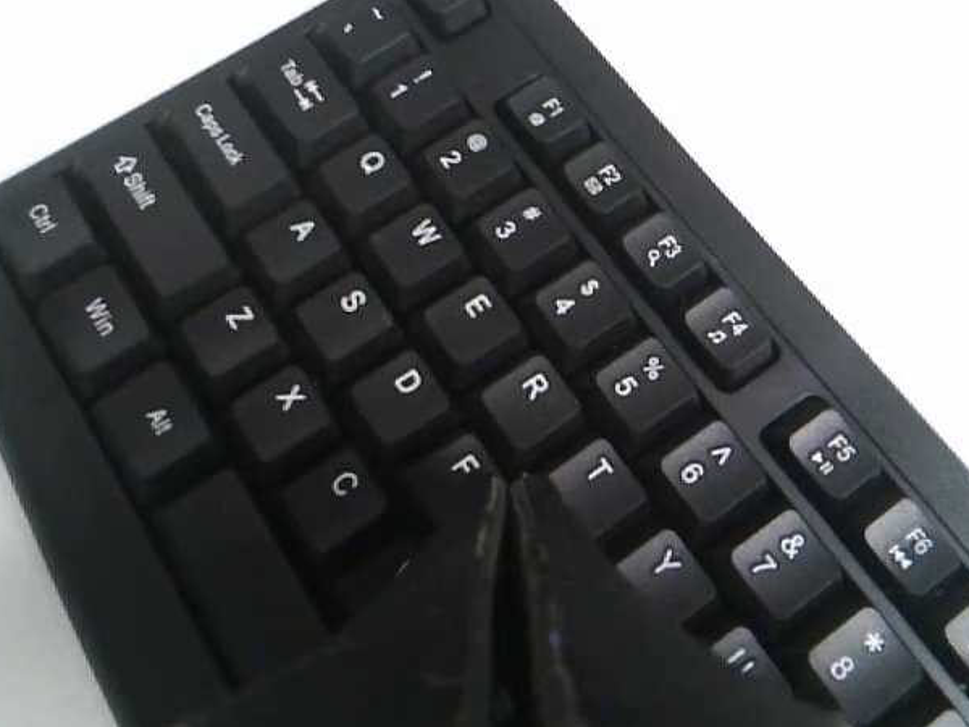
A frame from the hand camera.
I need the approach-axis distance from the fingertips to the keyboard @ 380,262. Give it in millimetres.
48 mm
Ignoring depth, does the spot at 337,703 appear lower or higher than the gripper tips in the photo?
lower
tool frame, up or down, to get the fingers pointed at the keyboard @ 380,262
up
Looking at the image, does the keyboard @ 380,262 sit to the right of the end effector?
no
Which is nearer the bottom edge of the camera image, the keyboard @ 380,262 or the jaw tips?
the jaw tips
